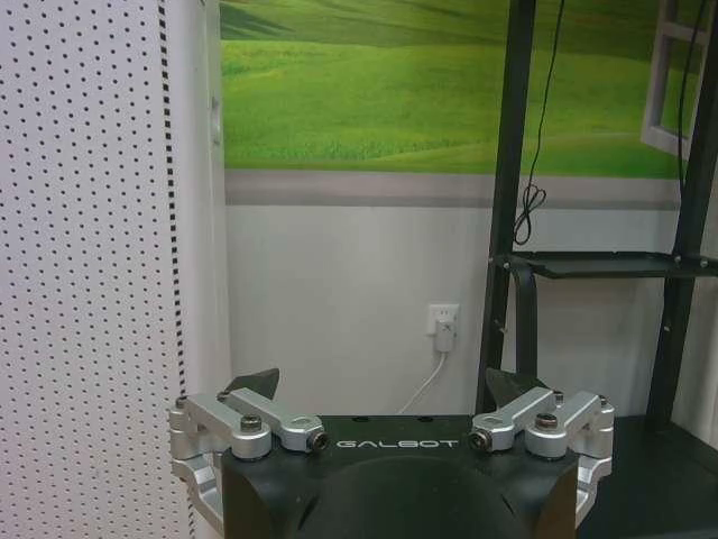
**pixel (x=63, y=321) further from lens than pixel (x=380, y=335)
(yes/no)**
no

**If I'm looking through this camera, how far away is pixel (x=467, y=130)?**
1101 millimeters

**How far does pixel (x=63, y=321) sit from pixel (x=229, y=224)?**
547 millimeters

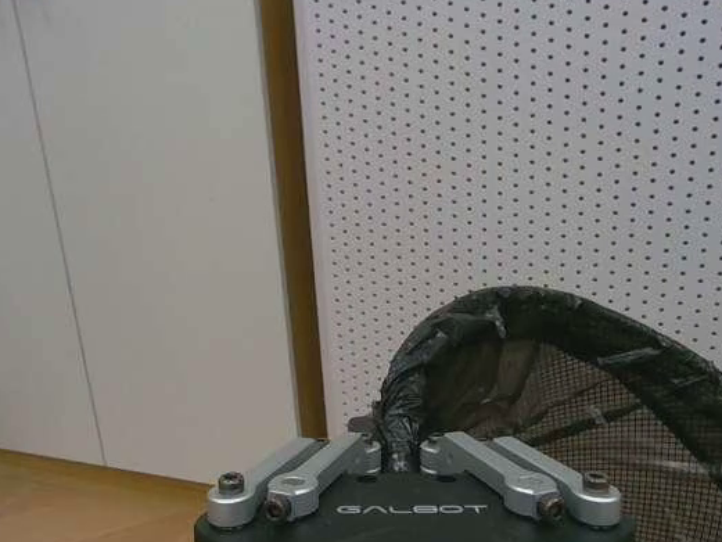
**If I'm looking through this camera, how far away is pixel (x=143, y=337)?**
865 millimeters

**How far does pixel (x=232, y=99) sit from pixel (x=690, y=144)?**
536 millimeters

